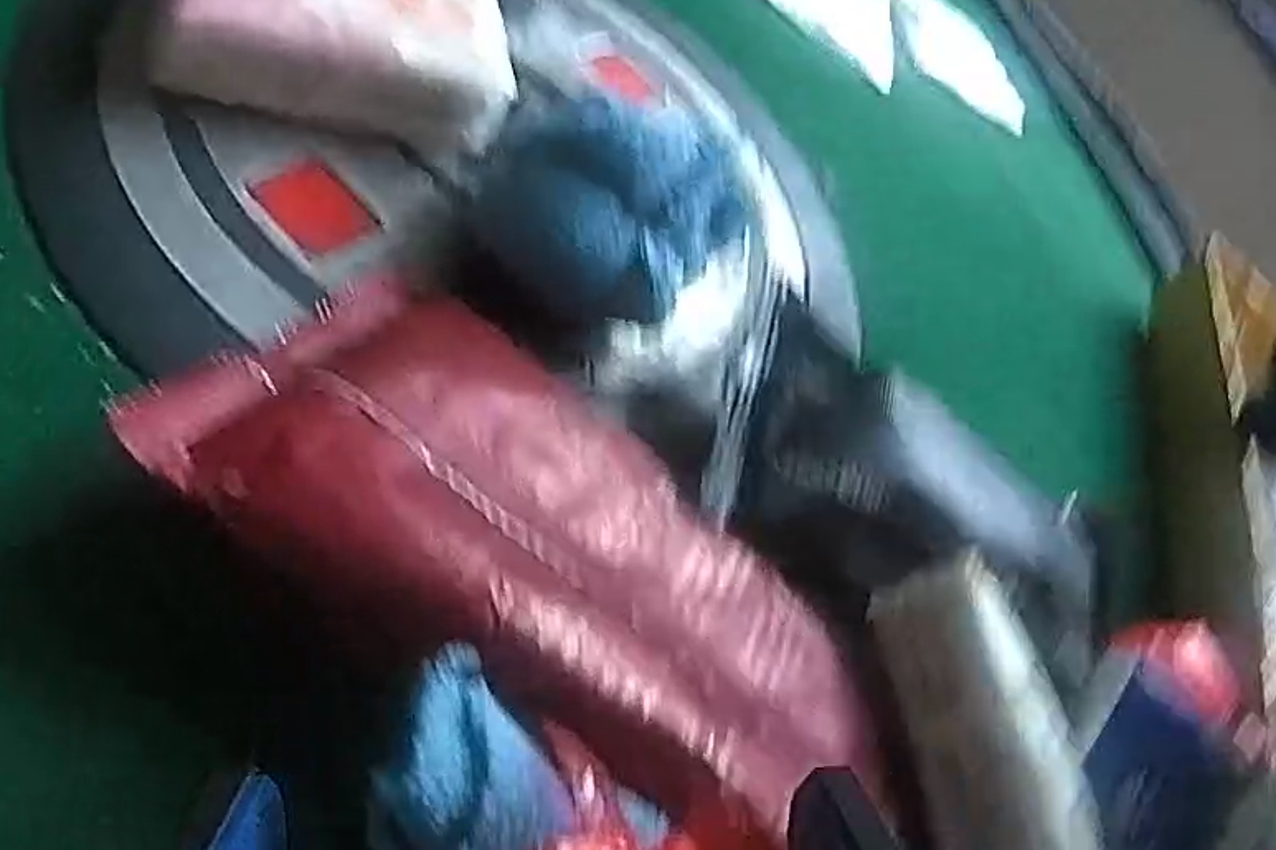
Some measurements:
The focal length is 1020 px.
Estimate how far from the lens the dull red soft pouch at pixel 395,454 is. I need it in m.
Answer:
It's roughly 0.149 m from the lens.
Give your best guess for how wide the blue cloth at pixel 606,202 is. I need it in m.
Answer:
Maybe 0.050 m.
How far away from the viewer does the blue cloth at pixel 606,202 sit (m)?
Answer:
About 0.197 m.
